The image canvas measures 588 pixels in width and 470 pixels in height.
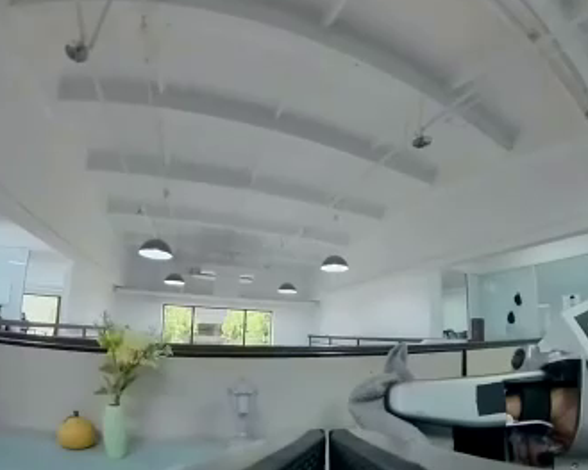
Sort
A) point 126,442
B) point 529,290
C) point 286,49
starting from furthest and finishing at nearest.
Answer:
1. point 529,290
2. point 286,49
3. point 126,442

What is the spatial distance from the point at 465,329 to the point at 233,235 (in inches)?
209.79

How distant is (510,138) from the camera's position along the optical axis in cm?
301.7

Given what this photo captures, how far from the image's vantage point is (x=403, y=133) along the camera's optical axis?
3.518m

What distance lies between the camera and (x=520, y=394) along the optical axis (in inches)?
4.21

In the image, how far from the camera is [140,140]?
3.759 m

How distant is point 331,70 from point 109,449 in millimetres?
3313

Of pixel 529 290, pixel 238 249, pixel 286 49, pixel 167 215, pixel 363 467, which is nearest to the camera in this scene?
pixel 363 467

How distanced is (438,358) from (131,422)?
1129mm

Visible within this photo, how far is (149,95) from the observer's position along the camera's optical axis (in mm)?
3012

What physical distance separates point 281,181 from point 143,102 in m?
2.496

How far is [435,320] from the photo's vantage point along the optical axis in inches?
158.95

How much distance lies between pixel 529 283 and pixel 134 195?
7.237 m

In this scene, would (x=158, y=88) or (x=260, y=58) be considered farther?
(x=158, y=88)

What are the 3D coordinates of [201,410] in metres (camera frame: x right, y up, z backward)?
(-0.269, -0.467, -0.624)

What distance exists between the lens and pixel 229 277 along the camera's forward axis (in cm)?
606.7

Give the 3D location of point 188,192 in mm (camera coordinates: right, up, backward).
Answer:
(-1885, 808, -4845)

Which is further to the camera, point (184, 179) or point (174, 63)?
point (184, 179)

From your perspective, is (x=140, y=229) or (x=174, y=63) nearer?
(x=174, y=63)

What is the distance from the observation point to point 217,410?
2.090 ft

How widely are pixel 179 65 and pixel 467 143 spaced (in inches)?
143.33

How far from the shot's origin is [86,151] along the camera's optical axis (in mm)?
3798

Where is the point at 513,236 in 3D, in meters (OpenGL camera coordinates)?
(2.824, 0.110, -2.892)
